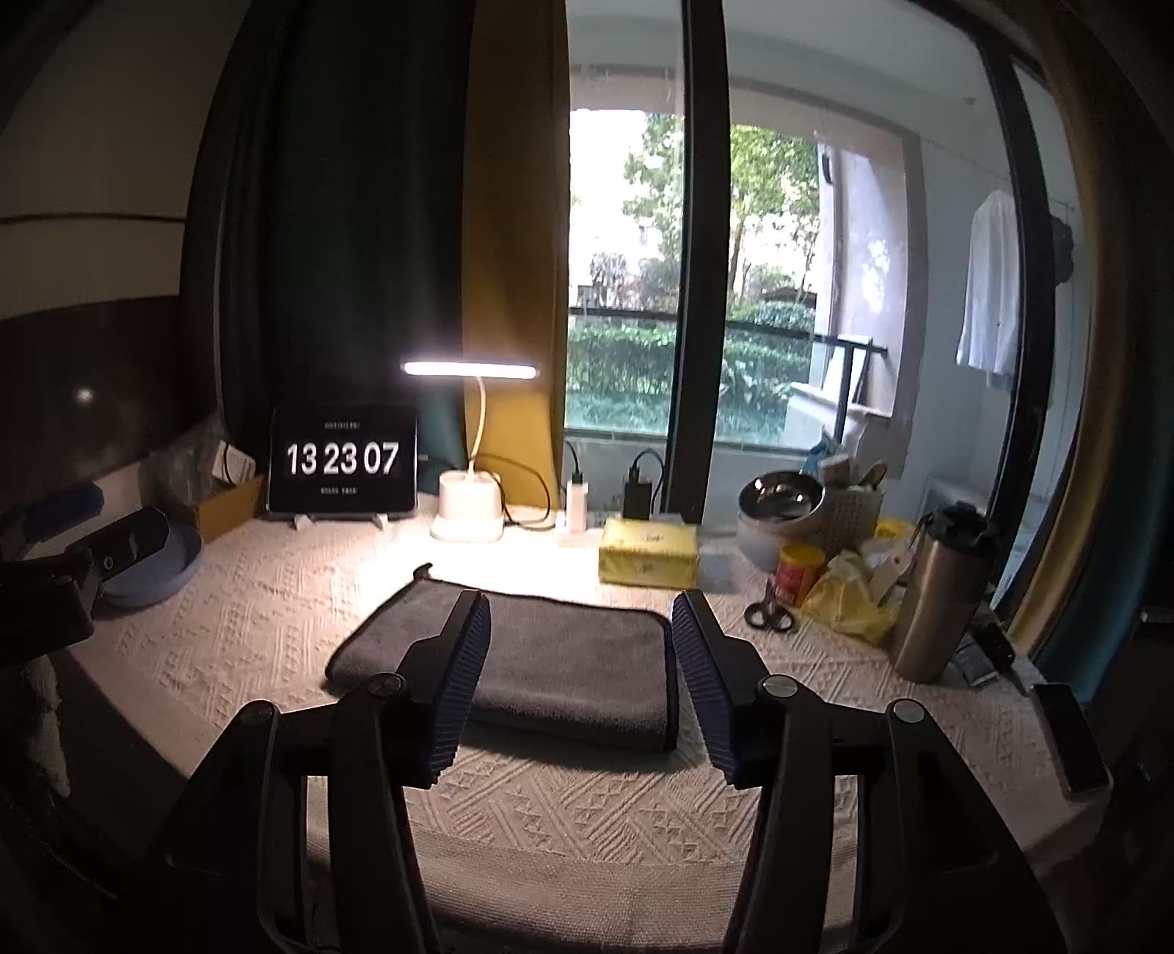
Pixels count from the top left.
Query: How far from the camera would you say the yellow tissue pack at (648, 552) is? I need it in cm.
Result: about 52.2 cm
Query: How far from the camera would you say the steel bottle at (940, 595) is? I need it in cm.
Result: about 30.6 cm
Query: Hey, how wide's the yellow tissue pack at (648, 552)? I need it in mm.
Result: about 117 mm
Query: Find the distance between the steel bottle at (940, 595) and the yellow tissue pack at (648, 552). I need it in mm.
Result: about 330 mm
